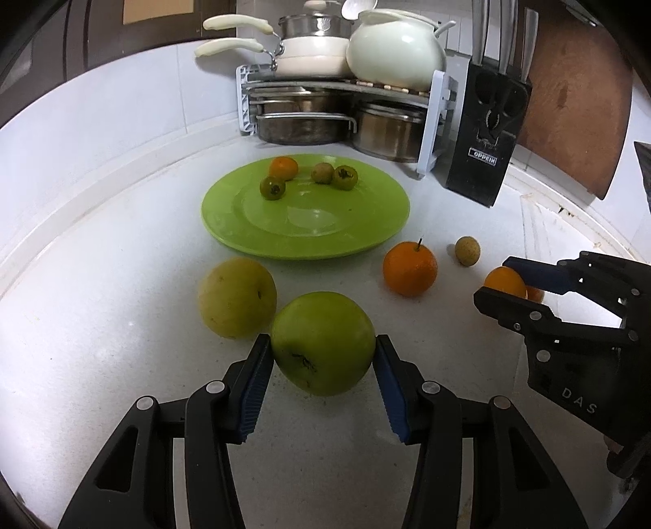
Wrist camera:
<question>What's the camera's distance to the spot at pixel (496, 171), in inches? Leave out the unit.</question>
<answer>10.4</answer>
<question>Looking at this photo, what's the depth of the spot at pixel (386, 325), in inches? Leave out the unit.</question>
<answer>6.5</answer>
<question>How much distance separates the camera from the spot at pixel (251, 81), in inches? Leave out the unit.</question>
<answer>14.8</answer>
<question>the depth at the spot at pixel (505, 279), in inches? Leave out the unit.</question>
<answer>5.1</answer>
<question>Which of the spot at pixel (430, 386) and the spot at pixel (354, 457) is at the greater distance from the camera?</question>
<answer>spot at pixel (354, 457)</answer>
